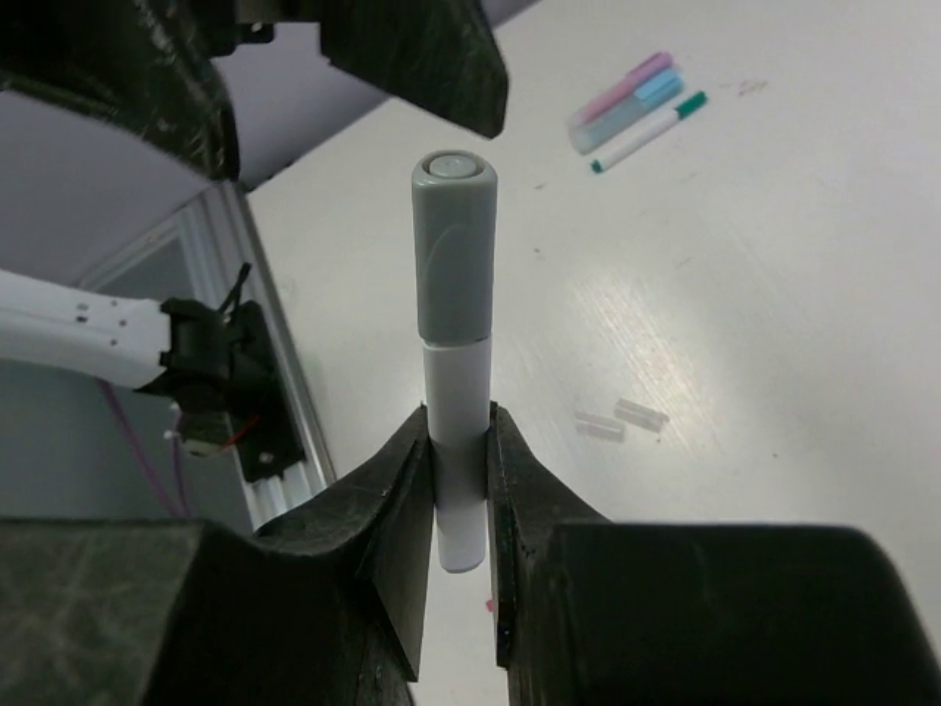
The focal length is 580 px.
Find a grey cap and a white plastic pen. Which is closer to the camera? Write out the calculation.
Grey cap: at (452, 183), depth ≈ 8.0 cm
White plastic pen: at (644, 133), depth ≈ 56.0 cm
Comparison: 8.0 < 56.0
Closer: grey cap
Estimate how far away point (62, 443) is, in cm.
69.2
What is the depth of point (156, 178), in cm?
69.6
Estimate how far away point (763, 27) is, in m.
0.558
